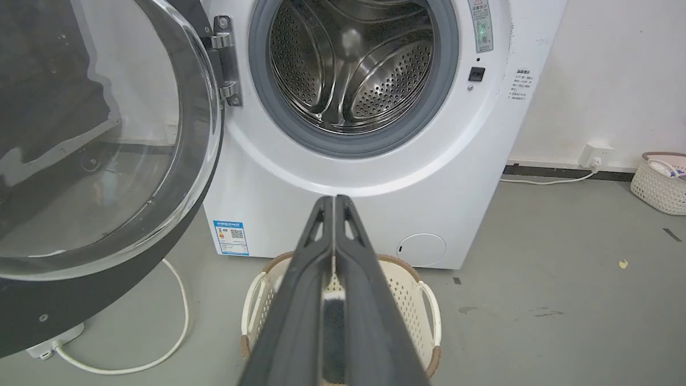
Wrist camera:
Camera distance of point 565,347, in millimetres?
Somewhere near 573 millimetres.
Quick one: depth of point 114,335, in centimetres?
About 55.1 centimetres from the camera.
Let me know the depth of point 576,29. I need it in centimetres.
Close to 83.8 centimetres.
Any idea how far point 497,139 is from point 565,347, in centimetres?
approx 46.8 centimetres
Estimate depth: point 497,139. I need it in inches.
Estimated at 19.4 inches.
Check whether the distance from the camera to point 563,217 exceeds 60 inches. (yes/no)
No.
